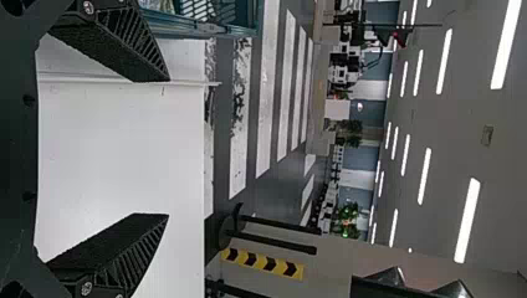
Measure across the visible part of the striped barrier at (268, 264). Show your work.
Real size ≈ 78.4 cm
Endpoints: (221, 253), (302, 273)
Size in the image = √((302 - 221)² + (273 - 253)²) = 83 px
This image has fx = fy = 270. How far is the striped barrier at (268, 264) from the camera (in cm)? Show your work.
Depth = focal length · real size / size in the image = 270 · 78.4 / 83 = 255.0 cm
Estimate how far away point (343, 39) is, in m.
8.339
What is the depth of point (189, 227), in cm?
60.9
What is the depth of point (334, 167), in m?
13.607
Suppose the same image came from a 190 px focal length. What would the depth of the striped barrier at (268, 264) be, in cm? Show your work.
Depth = focal length · real size / size in the image = 190 · 78.4 / 83 = 179.5 cm
